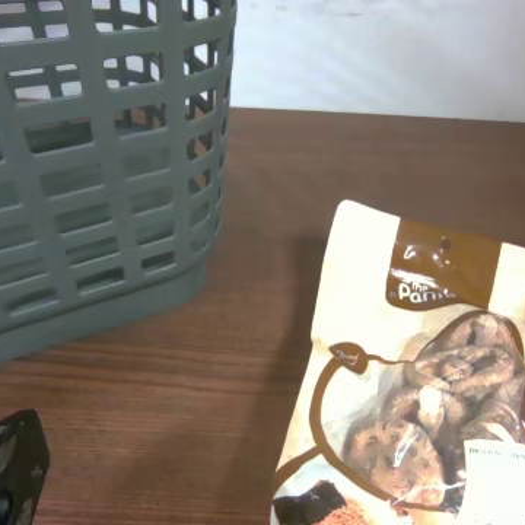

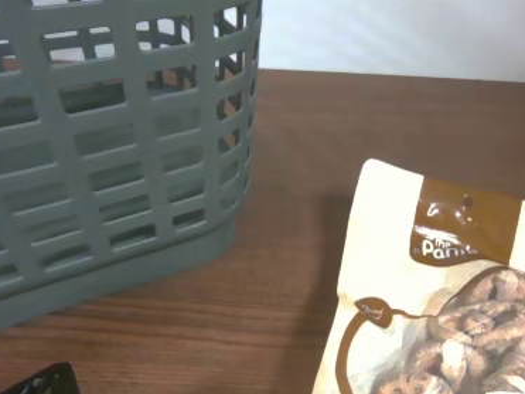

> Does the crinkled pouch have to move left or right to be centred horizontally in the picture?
left
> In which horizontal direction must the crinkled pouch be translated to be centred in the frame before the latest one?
left
